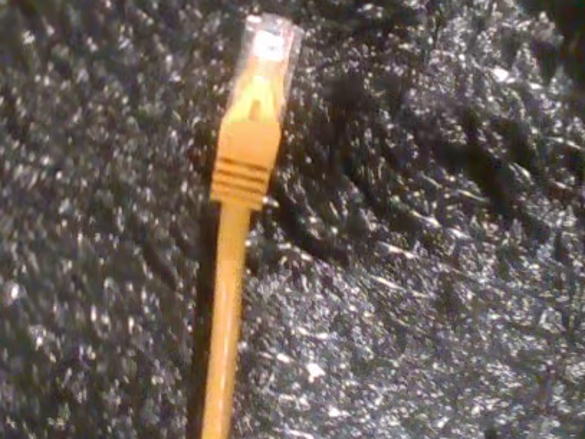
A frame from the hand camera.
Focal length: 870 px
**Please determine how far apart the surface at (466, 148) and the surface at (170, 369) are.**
around 82 mm

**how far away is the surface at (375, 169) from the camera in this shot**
around 188 mm

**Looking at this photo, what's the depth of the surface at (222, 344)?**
around 197 mm

